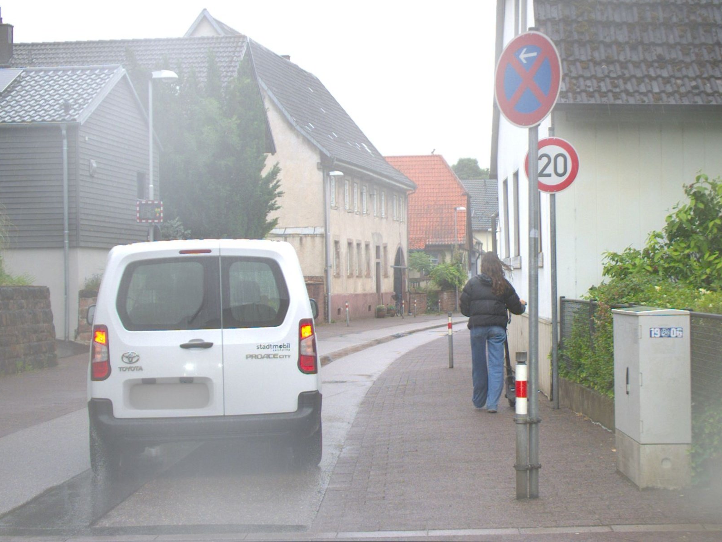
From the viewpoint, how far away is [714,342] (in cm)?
1030

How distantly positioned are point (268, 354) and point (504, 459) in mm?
1962

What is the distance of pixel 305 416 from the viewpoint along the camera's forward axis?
36.7 feet

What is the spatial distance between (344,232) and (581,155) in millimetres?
50181

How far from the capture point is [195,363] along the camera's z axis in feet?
36.5

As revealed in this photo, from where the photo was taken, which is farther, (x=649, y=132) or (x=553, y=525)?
(x=649, y=132)

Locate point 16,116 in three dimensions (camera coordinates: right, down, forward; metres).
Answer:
(-8.01, -3.57, 35.94)

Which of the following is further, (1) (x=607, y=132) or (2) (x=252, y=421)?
(1) (x=607, y=132)

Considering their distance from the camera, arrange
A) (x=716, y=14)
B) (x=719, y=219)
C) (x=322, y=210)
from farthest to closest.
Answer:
(x=322, y=210) > (x=716, y=14) > (x=719, y=219)

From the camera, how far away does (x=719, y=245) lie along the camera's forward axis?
16.6 m

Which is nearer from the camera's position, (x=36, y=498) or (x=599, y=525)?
(x=599, y=525)

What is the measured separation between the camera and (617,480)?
10.1 meters

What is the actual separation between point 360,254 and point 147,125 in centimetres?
3039

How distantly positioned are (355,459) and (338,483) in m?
1.43

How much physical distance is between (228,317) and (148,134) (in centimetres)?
2894

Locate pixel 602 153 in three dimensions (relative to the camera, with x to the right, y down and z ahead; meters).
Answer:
(2.73, -1.32, 17.54)

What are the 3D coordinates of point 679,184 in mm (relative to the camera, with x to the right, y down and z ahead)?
(3614, -976, 17527)

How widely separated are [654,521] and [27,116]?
2915cm

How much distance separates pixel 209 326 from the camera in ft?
36.6

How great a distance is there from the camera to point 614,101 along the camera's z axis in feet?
56.3

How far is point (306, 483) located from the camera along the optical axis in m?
10.9

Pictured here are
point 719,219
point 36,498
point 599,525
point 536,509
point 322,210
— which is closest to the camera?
point 599,525

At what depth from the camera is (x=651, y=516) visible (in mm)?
8538
